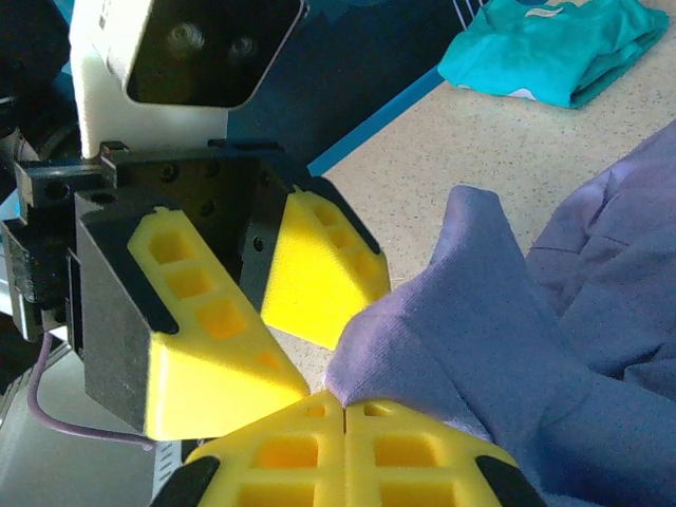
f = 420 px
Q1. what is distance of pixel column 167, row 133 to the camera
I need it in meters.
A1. about 0.140 m

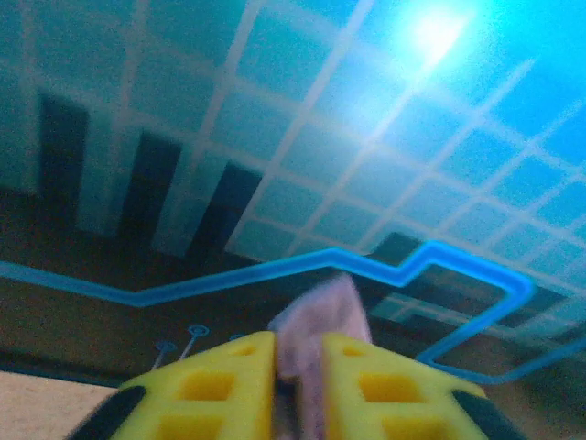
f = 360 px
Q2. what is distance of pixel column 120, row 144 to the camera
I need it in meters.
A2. about 0.173 m

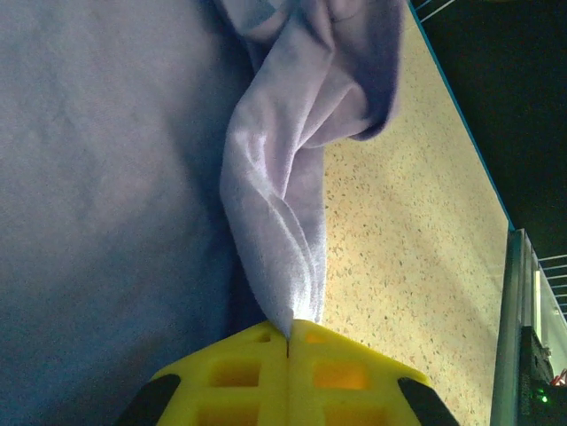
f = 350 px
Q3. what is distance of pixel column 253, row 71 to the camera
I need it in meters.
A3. about 0.178 m

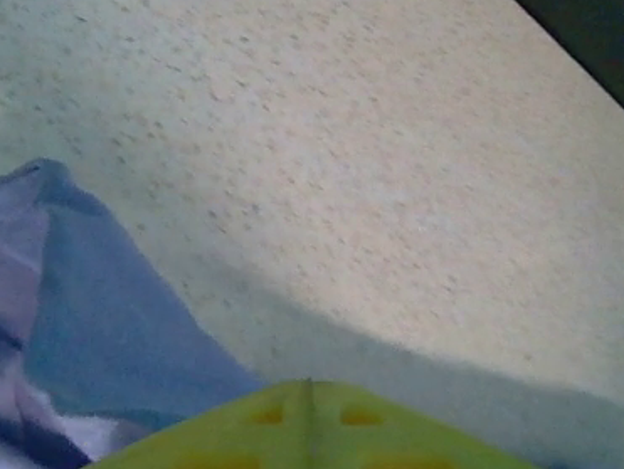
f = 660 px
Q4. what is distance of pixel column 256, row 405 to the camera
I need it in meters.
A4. about 0.084 m

